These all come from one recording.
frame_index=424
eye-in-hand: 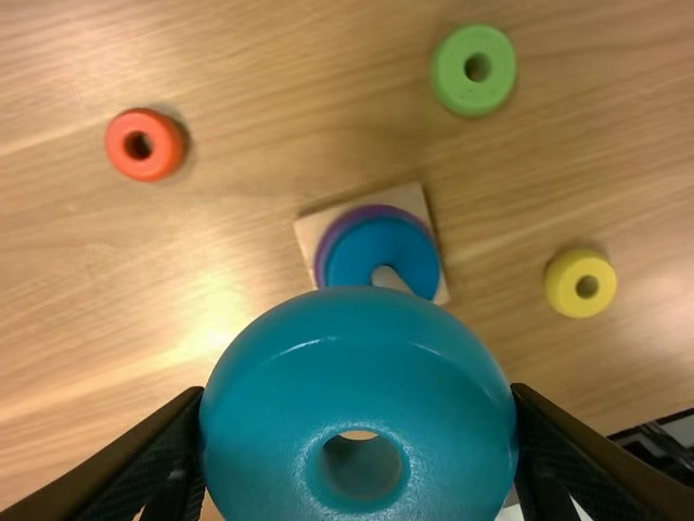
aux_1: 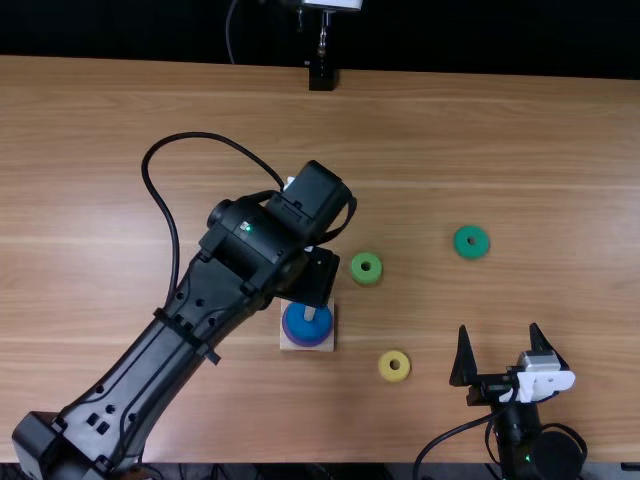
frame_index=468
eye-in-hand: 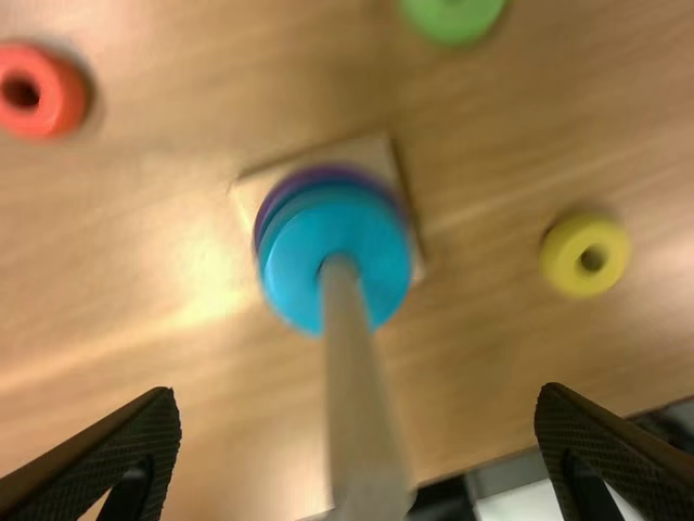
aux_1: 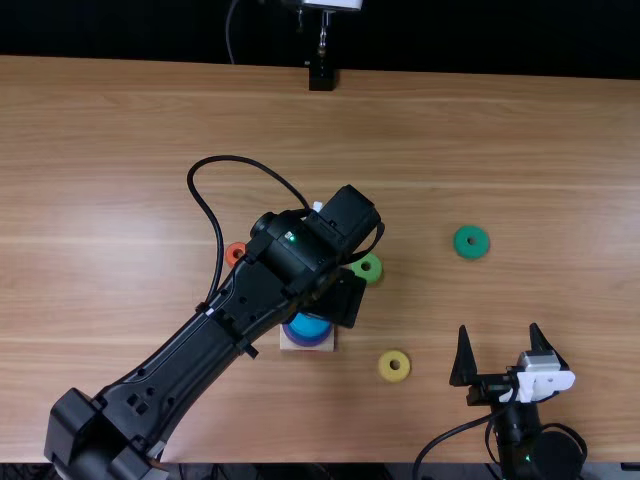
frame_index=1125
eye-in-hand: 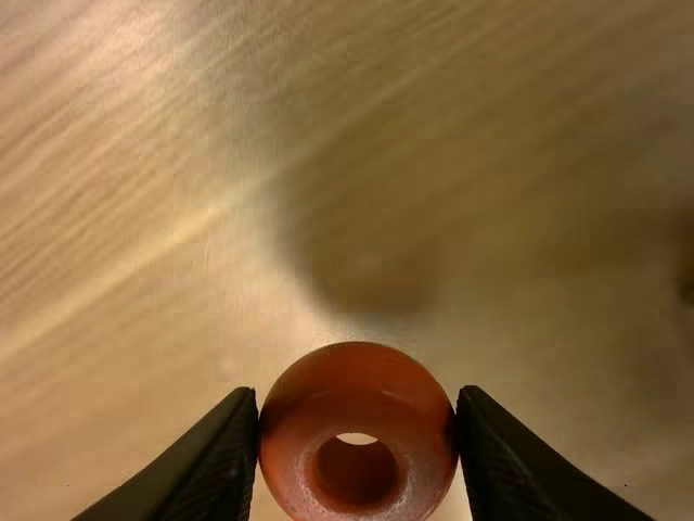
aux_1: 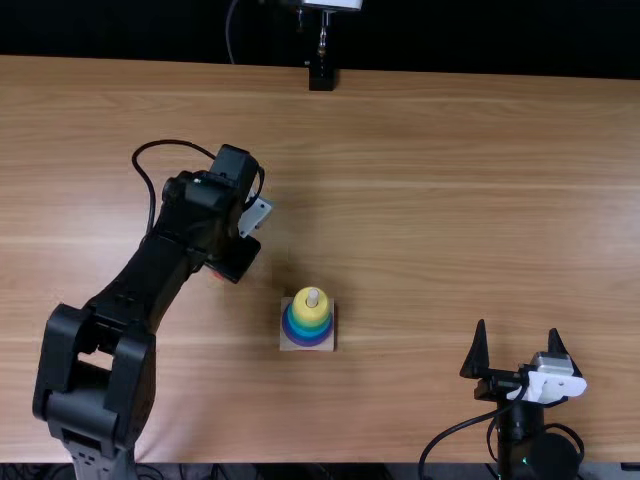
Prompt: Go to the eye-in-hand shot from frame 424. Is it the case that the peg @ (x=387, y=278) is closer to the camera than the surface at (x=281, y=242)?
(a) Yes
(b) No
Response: (a)

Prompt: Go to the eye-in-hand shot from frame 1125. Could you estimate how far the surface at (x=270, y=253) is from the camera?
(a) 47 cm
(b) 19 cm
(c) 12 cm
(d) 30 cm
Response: (c)

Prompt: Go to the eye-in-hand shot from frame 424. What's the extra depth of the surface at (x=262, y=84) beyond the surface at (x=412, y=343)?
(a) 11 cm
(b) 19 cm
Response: (b)

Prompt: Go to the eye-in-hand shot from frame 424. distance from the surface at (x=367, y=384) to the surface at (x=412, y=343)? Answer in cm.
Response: 1 cm

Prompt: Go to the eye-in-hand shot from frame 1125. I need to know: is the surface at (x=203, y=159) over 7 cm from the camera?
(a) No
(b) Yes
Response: (b)

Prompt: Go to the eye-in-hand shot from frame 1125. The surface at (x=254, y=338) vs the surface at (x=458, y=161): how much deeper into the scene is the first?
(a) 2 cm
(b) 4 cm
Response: (a)

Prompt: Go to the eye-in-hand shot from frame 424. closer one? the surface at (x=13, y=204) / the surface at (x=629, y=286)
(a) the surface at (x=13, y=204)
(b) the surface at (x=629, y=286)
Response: (a)

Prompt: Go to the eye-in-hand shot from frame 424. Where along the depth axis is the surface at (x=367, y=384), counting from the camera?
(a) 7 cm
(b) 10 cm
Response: (a)

